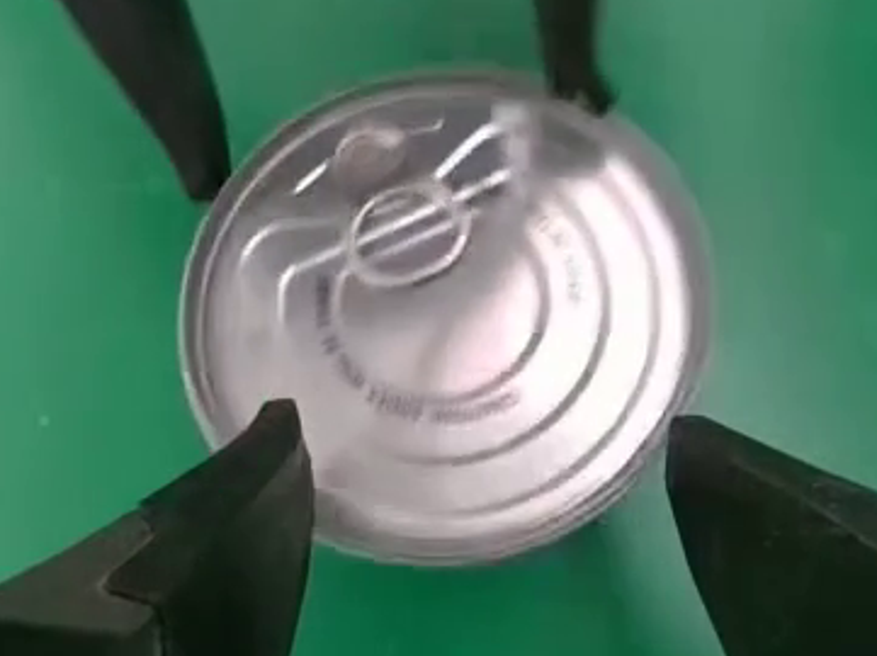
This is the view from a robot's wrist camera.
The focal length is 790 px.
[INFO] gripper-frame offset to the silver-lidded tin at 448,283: 0.2 inches to the left, then 0.5 inches up, then 1.2 inches forward
